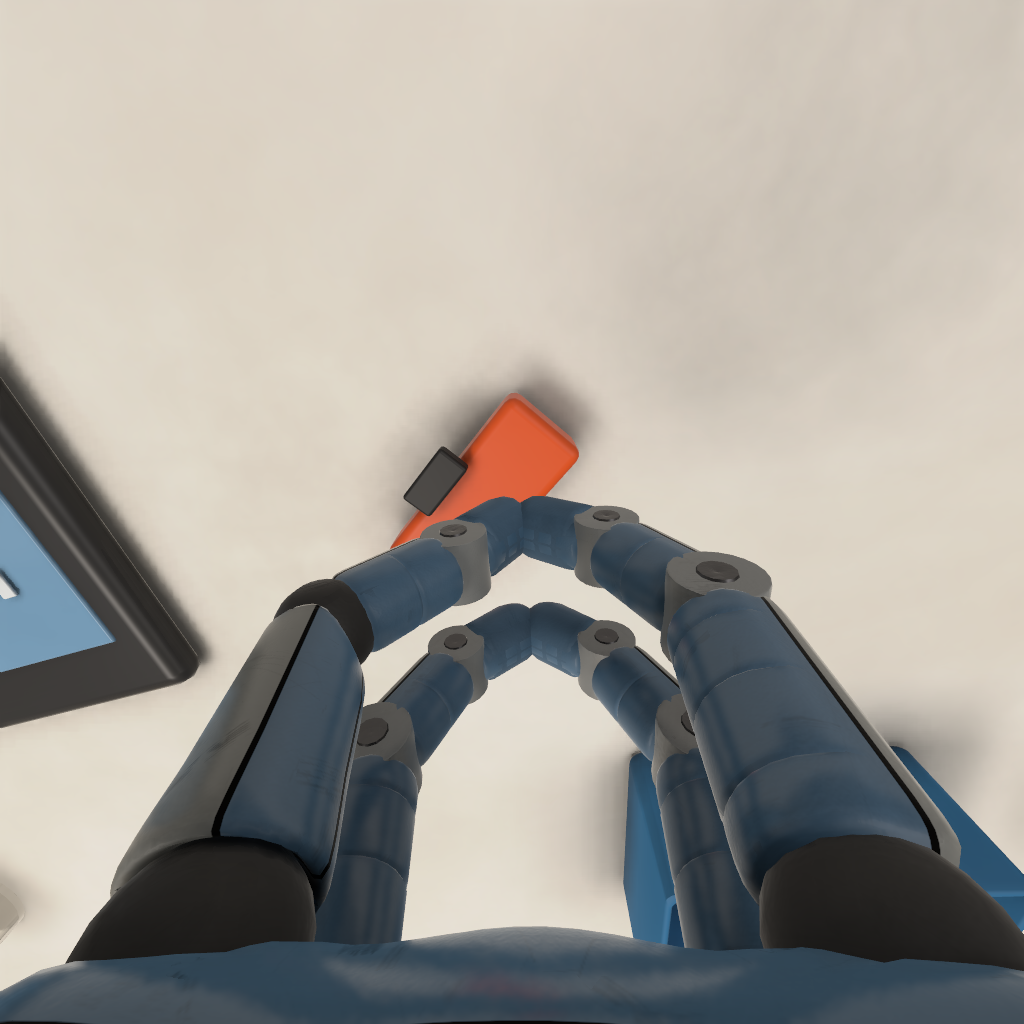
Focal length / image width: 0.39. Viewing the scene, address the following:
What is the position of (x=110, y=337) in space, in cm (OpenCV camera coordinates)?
(-22.7, -9.8, 24.3)

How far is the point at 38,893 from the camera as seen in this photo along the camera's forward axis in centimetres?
44.6

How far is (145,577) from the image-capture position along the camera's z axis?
301 millimetres

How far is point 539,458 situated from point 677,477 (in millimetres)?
96

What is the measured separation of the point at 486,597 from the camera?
301 mm

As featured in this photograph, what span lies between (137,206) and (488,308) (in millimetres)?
184

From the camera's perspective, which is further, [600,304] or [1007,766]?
[1007,766]

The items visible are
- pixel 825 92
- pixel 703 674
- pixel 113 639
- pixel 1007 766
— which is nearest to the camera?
pixel 703 674

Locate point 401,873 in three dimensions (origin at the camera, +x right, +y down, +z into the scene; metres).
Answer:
(-0.019, 0.063, 0.075)

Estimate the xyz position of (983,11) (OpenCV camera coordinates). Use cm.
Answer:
(20.3, -21.6, 18.5)

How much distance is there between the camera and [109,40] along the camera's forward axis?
0.20 metres

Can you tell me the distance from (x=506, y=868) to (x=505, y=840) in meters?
0.04

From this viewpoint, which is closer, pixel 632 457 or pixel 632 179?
pixel 632 179

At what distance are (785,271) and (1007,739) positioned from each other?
0.41 metres

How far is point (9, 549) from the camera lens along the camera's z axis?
0.866 ft

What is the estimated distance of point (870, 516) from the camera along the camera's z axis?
272mm

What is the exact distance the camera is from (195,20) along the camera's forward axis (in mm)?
192

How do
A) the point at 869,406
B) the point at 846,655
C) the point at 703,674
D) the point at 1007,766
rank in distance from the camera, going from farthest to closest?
the point at 1007,766
the point at 846,655
the point at 869,406
the point at 703,674

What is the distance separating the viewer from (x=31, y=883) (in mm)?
440

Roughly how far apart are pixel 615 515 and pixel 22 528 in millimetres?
354

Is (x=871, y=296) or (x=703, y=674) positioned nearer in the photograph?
(x=703, y=674)

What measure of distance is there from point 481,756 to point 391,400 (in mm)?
293

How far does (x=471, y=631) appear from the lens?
0.418ft
